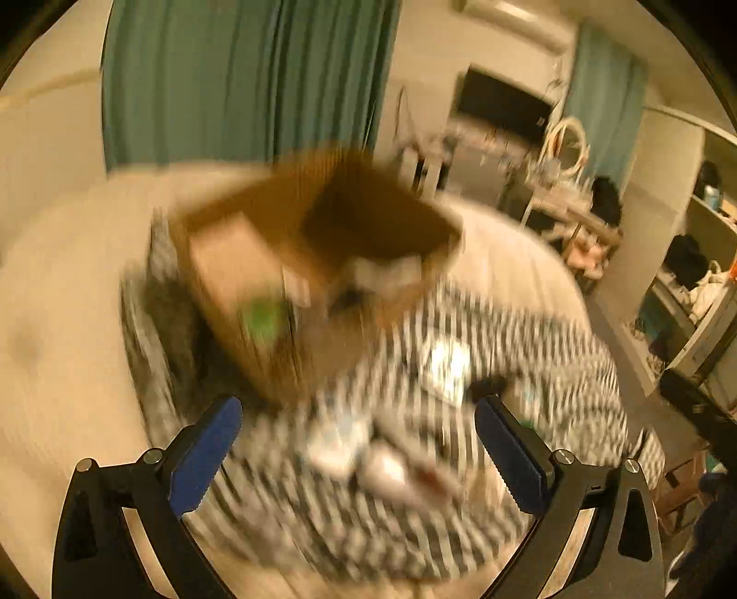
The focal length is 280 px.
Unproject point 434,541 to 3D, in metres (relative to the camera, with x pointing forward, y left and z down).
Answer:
(0.185, -0.067, 0.199)

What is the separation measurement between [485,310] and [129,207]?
0.762m

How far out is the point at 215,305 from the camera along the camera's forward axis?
0.637ft

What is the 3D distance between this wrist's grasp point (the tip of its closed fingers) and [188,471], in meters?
0.085

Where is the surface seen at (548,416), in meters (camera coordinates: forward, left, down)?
(0.323, -0.275, 0.146)

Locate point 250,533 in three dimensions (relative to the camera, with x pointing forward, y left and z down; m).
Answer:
(0.169, 0.088, 0.180)

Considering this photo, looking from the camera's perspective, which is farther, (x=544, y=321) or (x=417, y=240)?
(x=544, y=321)

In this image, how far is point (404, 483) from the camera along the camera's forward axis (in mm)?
219

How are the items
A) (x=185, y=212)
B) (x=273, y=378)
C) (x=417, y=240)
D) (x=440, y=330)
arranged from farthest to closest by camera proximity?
1. (x=440, y=330)
2. (x=417, y=240)
3. (x=185, y=212)
4. (x=273, y=378)

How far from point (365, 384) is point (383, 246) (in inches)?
8.22

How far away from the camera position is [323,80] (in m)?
1.592

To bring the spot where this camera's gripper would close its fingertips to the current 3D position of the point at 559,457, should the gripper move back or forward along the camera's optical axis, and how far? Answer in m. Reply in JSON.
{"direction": "back", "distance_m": 0.069}

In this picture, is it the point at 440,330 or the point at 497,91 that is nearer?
the point at 440,330

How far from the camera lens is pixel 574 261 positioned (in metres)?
1.252

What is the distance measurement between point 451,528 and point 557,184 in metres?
2.290

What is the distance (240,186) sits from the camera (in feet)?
0.937

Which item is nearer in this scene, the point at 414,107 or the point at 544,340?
the point at 544,340

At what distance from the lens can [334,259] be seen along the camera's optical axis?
0.421m

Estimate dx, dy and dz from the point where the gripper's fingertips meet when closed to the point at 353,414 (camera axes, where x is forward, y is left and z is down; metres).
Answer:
(0.149, 0.005, 0.067)

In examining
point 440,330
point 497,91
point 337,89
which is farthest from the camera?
point 337,89

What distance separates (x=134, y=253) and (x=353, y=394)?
418 mm

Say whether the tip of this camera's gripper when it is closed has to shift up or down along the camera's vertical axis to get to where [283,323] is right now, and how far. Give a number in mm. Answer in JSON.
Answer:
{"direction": "up", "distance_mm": 27}

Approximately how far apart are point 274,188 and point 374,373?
26.5 centimetres

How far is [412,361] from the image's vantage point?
363mm

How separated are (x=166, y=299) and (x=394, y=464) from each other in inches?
12.63

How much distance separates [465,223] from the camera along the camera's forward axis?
55.9 cm

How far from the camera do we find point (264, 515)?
183mm
